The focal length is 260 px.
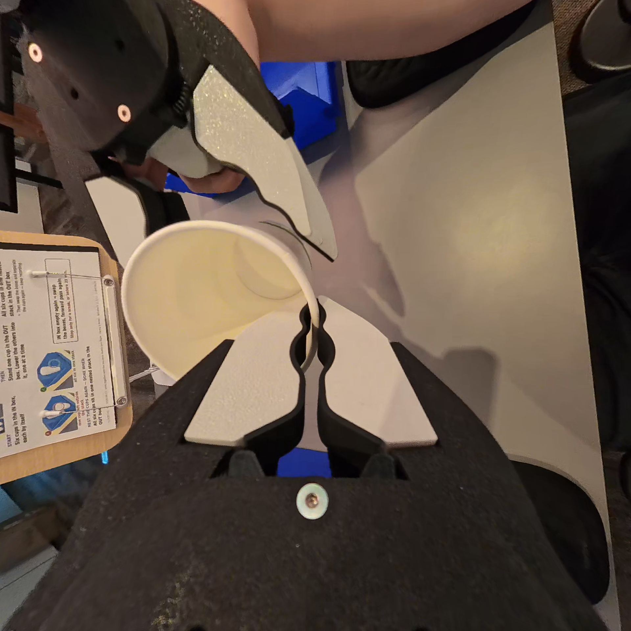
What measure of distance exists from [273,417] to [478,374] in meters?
0.286

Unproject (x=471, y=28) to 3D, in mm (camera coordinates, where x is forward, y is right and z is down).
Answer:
(230, 136, -250)

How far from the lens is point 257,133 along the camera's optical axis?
4.40 inches

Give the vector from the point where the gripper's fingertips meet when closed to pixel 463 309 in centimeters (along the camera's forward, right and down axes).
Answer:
(14.3, 16.1, 0.1)

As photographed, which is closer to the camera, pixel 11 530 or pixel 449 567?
pixel 449 567

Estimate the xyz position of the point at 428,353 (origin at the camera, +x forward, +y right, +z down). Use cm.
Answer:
(30.8, 13.2, 4.5)

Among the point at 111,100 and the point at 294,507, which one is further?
the point at 111,100

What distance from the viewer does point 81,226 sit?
8.318 feet

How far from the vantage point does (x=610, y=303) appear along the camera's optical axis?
0.324 meters

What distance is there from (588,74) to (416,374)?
3.826ft

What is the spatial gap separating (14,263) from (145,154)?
0.411 metres

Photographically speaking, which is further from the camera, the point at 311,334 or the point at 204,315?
the point at 204,315

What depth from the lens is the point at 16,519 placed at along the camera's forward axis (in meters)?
3.536

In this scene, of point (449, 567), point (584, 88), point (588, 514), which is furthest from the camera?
point (584, 88)

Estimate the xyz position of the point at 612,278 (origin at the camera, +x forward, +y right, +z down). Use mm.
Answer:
(323, 363, -45)

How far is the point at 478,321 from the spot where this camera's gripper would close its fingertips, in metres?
0.222

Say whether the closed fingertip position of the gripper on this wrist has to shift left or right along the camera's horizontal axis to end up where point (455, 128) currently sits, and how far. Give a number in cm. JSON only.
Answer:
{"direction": "right", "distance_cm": 14.9}

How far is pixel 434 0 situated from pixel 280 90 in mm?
259

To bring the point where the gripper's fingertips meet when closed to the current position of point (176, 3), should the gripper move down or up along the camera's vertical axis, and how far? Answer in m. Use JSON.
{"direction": "up", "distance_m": 0.111}

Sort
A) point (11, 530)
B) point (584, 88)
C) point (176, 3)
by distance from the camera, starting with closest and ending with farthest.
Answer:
point (176, 3)
point (584, 88)
point (11, 530)

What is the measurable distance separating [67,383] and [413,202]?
542mm

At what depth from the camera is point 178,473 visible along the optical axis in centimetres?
5.7

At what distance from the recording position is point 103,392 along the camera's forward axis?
413 mm

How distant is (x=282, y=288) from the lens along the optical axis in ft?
0.532

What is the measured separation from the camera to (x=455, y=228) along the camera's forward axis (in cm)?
28.7

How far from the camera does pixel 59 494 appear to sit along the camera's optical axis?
357.2 centimetres
